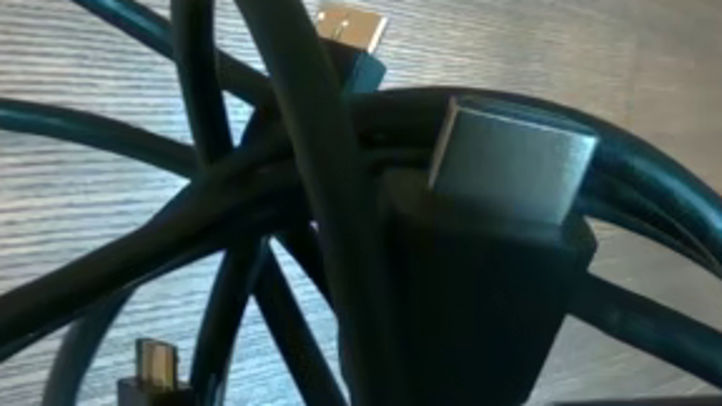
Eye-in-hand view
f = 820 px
Query: Check: the point at <480, 38> nearer than 0.2 m to camera?
(A) No
(B) Yes
Result: A
Query: Check: the point at <96, 174> nearer than 0.34 m to camera?
(A) No
(B) Yes
Result: B
Query: Report the depth value at the point at <56, 13>.
(A) 0.384 m
(B) 0.197 m
Result: B
Query: Say which is nearer to the lens: the point at <577, 43> or the point at <63, 13>.
(A) the point at <577, 43>
(B) the point at <63, 13>
Result: B
Query: Camera distance of the point at <495, 66>?
(A) 0.320 m
(B) 0.069 m
(C) 0.149 m
Result: A
Query: Estimate the true distance between the point at <56, 13> and the point at <480, 38>.
(A) 0.112 m
(B) 0.166 m
(C) 0.076 m
Result: B
